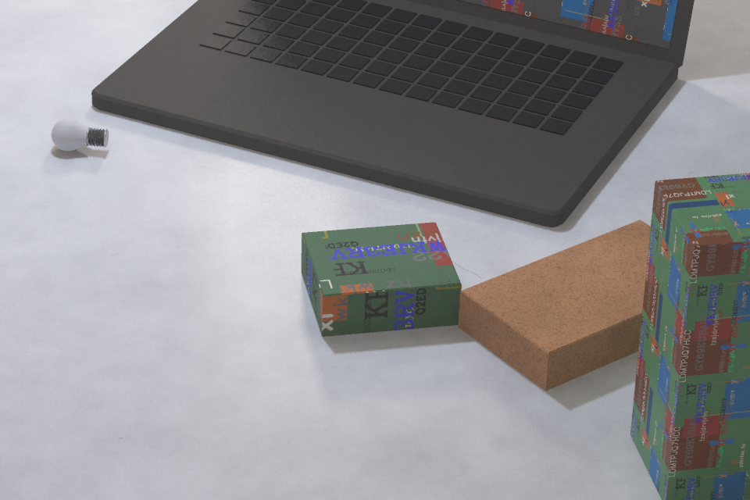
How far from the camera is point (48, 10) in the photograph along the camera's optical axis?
73.82 inches

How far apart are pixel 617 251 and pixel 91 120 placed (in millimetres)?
377

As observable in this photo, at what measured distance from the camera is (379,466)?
1437 mm

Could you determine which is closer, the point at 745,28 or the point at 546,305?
the point at 546,305

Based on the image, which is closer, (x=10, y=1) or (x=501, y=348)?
(x=501, y=348)

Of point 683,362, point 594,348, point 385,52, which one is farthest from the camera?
point 385,52

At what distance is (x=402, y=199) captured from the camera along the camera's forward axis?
1.672 meters

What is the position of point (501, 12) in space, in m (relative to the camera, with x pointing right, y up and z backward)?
(0.087, 0.164, -1.852)

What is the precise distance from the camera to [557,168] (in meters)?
1.687

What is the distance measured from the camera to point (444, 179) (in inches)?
65.80

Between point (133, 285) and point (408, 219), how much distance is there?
18.2cm

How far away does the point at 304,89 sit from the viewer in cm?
176.4

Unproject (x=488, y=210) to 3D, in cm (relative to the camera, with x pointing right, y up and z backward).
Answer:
(7.0, 2.4, -166.0)

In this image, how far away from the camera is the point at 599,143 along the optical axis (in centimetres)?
171.5

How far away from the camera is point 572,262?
1567 millimetres

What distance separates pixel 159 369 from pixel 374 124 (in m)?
0.291

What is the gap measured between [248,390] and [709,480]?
264mm

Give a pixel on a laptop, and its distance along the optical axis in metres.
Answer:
(417, 89), 1.767 metres
